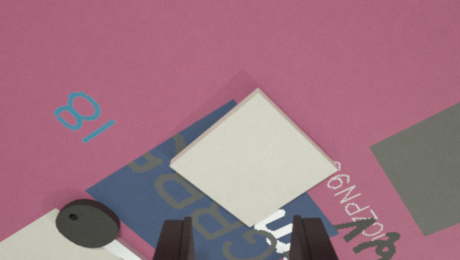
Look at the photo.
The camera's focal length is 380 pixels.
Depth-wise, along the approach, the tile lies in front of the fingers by 4.0 centimeters.
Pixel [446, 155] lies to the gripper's right.
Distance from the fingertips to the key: 8.7 centimeters.
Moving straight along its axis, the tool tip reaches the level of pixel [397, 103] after 4.3 centimeters.
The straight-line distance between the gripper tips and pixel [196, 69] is 5.7 centimeters.
